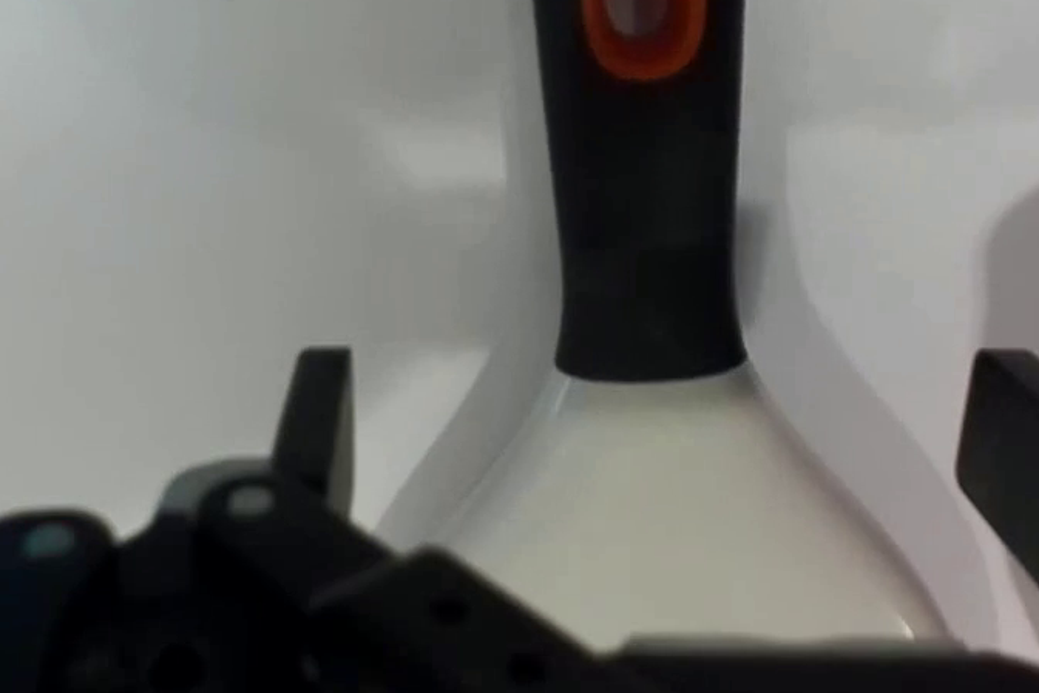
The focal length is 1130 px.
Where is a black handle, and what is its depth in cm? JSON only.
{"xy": [641, 119], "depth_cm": 21.1}
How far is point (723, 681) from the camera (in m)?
0.09
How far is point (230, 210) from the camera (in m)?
0.25
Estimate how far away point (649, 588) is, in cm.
26.0
